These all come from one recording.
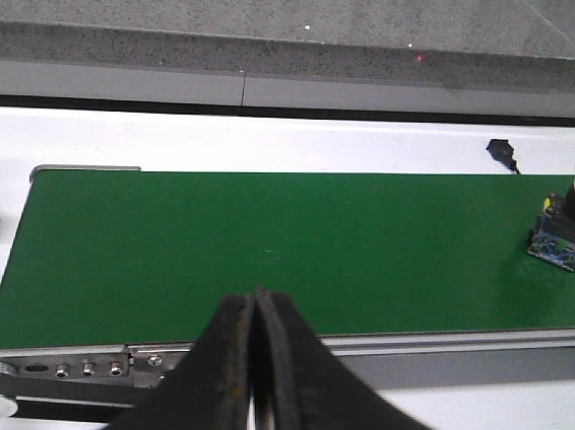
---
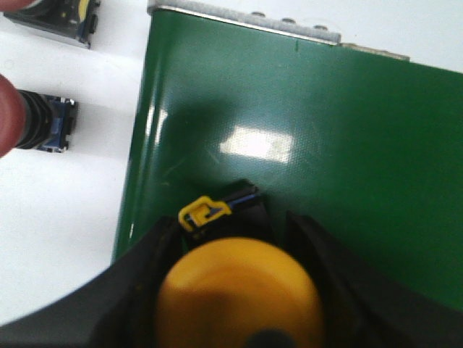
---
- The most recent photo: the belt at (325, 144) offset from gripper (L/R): 4cm right.
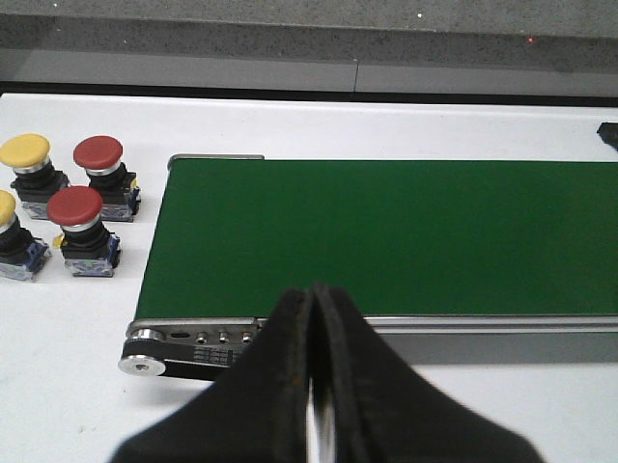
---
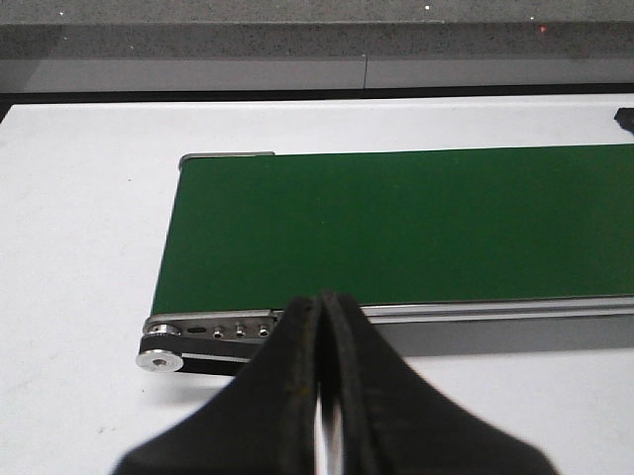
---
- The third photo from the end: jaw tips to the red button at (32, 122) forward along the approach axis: 6cm.
